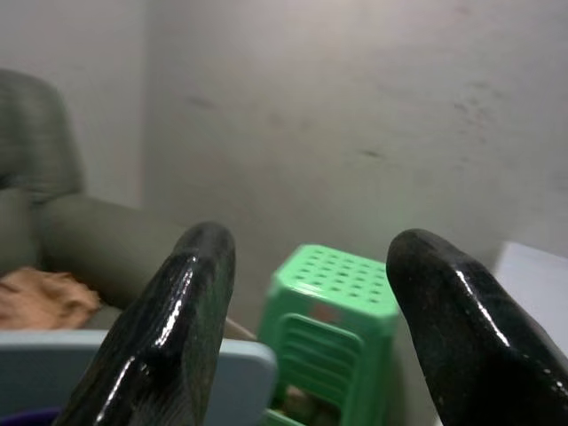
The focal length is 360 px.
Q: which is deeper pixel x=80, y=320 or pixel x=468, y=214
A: Pixel x=468, y=214, by depth.
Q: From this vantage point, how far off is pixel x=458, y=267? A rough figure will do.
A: Looks like 74mm.
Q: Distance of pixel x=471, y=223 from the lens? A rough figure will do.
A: Roughly 871mm from the viewpoint.
